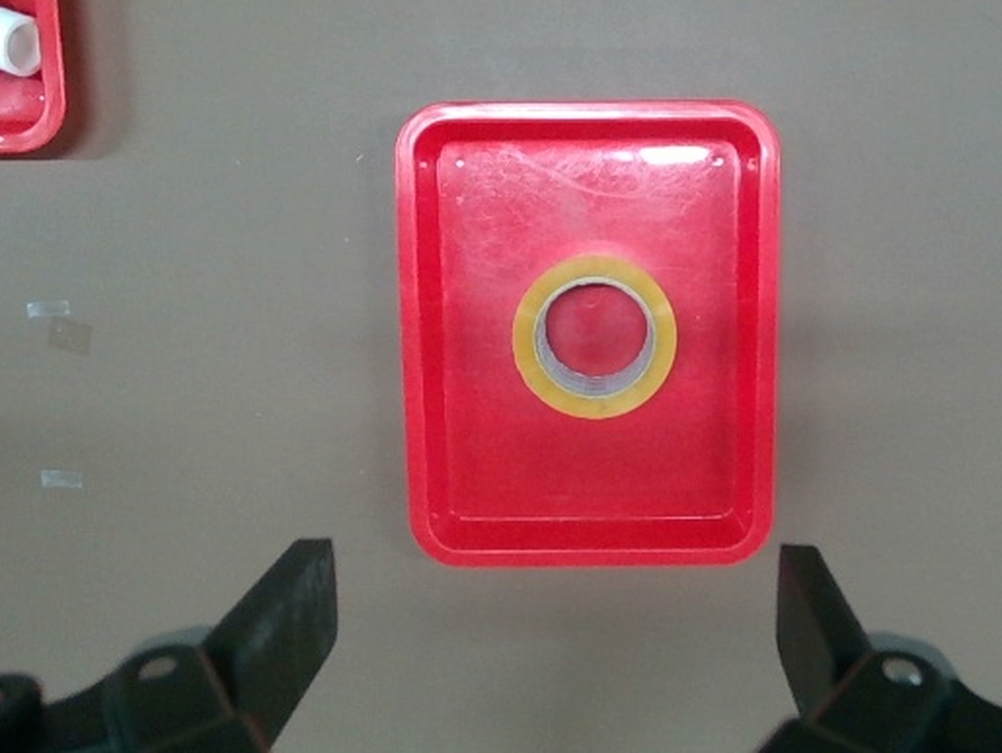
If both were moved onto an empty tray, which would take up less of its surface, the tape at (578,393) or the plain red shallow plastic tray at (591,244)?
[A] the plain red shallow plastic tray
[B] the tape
[B]
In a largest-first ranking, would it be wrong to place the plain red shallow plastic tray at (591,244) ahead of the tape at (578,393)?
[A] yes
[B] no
[B]
